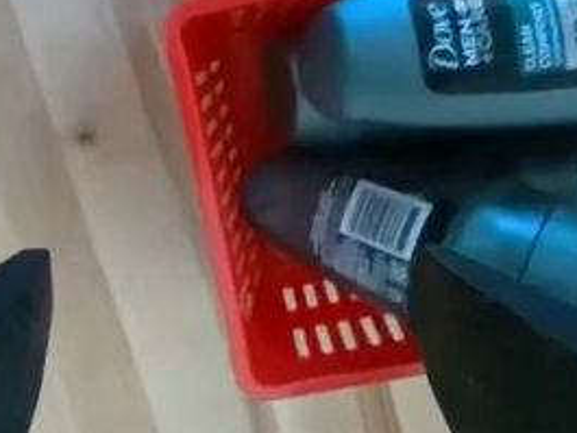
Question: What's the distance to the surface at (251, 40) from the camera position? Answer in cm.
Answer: 22.3 cm.

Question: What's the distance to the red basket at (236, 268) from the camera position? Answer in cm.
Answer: 20.3 cm.

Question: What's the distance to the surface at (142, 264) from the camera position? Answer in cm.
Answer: 25.1 cm.

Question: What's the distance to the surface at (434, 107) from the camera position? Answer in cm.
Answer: 17.7 cm.

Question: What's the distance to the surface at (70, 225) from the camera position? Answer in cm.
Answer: 24.4 cm.

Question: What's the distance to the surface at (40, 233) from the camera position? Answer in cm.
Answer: 24.3 cm.

